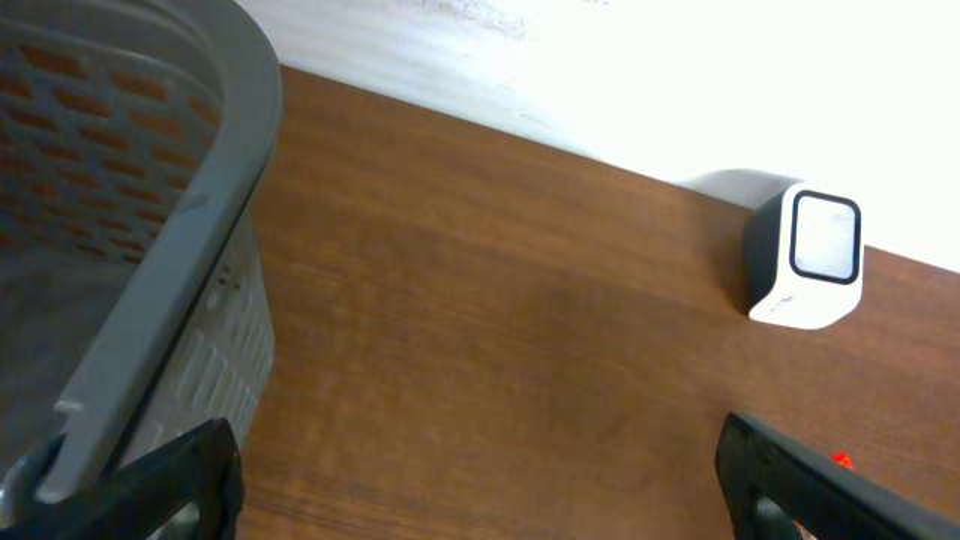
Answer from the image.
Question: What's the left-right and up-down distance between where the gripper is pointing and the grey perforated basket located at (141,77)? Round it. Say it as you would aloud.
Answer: Fifteen centimetres to the left, six centimetres up.

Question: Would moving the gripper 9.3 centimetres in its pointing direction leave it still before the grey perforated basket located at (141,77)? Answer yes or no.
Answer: Yes.

